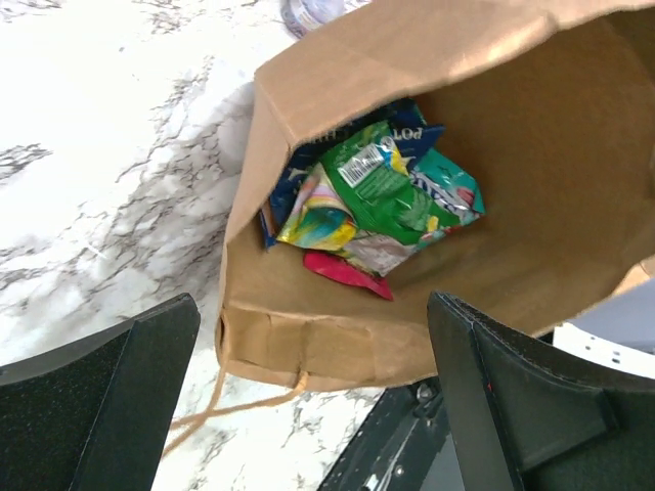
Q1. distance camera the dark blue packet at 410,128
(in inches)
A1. roughly 11.7 inches

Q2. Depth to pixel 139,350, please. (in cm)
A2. roughly 10.2 centimeters

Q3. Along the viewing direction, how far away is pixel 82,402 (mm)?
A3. roughly 79 millimeters

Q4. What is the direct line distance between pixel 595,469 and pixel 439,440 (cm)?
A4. roughly 52.6 centimeters

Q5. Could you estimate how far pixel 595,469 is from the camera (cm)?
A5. roughly 6.1 centimeters

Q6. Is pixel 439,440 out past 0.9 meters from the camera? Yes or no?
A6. no

